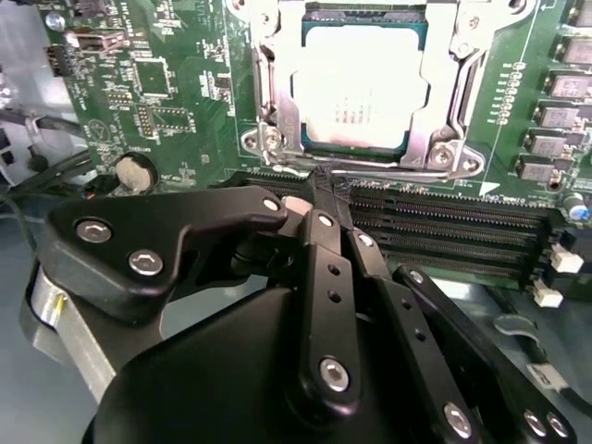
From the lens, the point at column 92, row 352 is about 6.5 cm away.
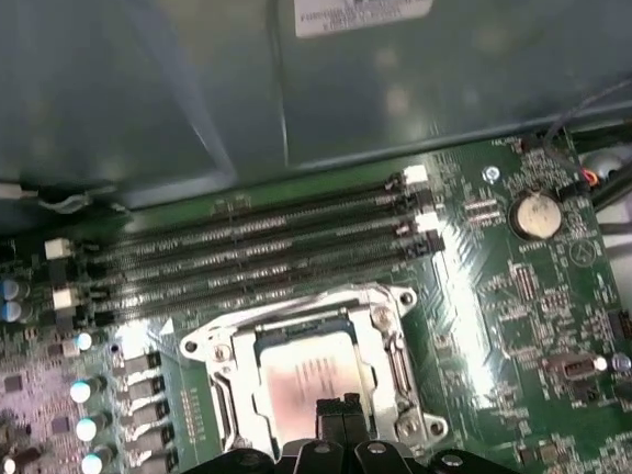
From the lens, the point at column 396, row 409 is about 17.7 cm away.
